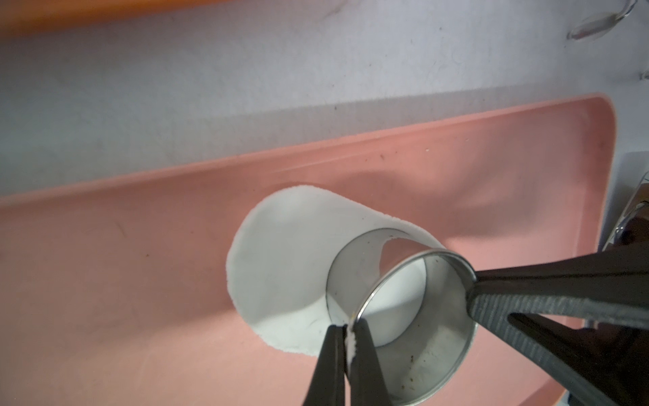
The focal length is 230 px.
By my estimate, the dough @ (281, 253) is 10.1 centimetres from the camera.
Seen from the camera, point (383, 28) lies at a depth of 9.7 centimetres.
The real-world distance between the dough @ (281, 253) and point (80, 204) is approximately 6.7 centimetres.
Relative to the camera, point (198, 327) sits at a depth of 9.5 centimetres.
Point (547, 349) appears at a camera distance of 8.9 centimetres.
Relative to the camera, point (80, 204) sits at a depth of 7.2 centimetres.
